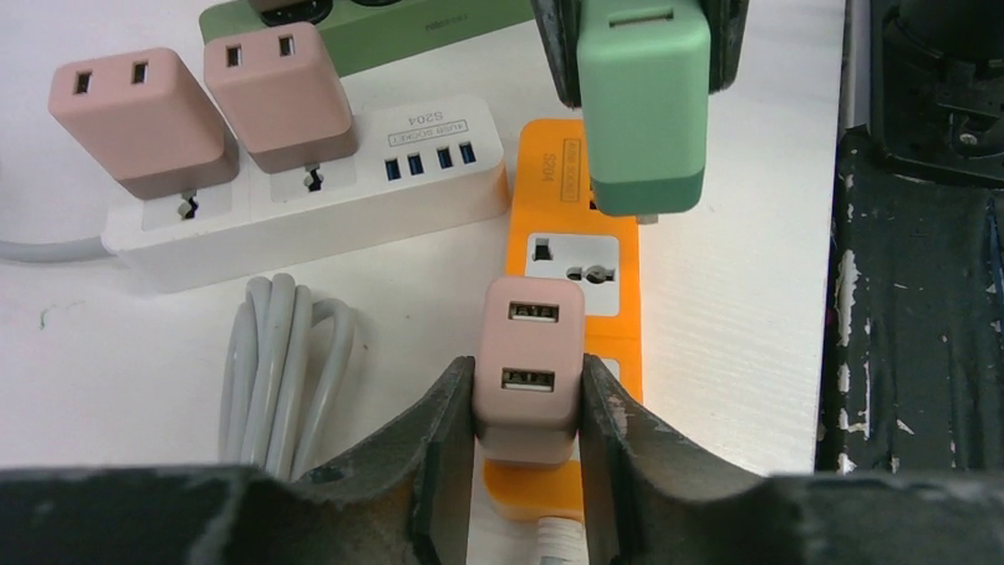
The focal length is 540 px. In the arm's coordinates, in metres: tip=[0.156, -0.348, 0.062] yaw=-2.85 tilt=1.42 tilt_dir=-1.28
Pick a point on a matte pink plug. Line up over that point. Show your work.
Matte pink plug: at (528, 361)
Going straight down, the gripper lands at: (529, 367)
Offset right in the picture ≈ 0.001 m
Offset up in the picture ≈ -0.009 m
Picture right, in the arm's axes = (cos(yaw), sin(yaw)) = (cos(-2.85), sin(-2.85)) = (-0.958, -0.287)
Picture up, in the arm's axes = (-sin(yaw), cos(yaw)) = (0.287, -0.958)
Move = offset right · picture right + offset up · picture up = 0.001 · (-0.958, -0.287) + (-0.009) · (0.287, -0.958) = (-0.004, 0.008) m
Goal = tip + move = (0.156, -0.348) + (-0.004, 0.008) = (0.152, -0.340) m
Distance to move = √((-0.004)² + 0.008²) = 0.009 m
Lined up before the move (within 0.02 m)? 0.009 < 0.02, so yes
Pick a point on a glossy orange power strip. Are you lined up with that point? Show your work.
Glossy orange power strip: at (623, 326)
Going straight down, the gripper lands at: (529, 367)
Offset right in the picture ≈ 0.031 m
Offset up in the picture ≈ 0.024 m
Picture right, in the arm's axes = (cos(yaw), sin(yaw)) = (cos(-2.85), sin(-2.85)) = (-0.958, -0.287)
Picture up, in the arm's axes = (-sin(yaw), cos(yaw)) = (0.287, -0.958)
Move = offset right · picture right + offset up · picture up = 0.031 · (-0.958, -0.287) + 0.024 · (0.287, -0.958) = (-0.023, -0.032) m
Goal = tip + move = (0.156, -0.348) + (-0.023, -0.032) = (0.133, -0.380) m
Distance to move = √((-0.023)² + (-0.032)²) = 0.039 m
Lined up (within 0.02 m)? 0.039 ≥ 0.02, so no
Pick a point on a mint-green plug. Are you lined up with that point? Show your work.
Mint-green plug: at (642, 105)
Going straight down, the gripper lands at: (529, 367)
Offset right in the picture ≈ 0.025 m
Offset up in the picture ≈ 0.027 m
Picture right, in the arm's axes = (cos(yaw), sin(yaw)) = (cos(-2.85), sin(-2.85)) = (-0.958, -0.287)
Picture up, in the arm's axes = (-sin(yaw), cos(yaw)) = (0.287, -0.958)
Move = offset right · picture right + offset up · picture up = 0.025 · (-0.958, -0.287) + 0.027 · (0.287, -0.958) = (-0.016, -0.033) m
Goal = tip + move = (0.156, -0.348) + (-0.016, -0.033) = (0.140, -0.381) m
Distance to move = √((-0.016)² + (-0.033)²) = 0.037 m
Lined up (within 0.02 m)? 0.037 ≥ 0.02, so no
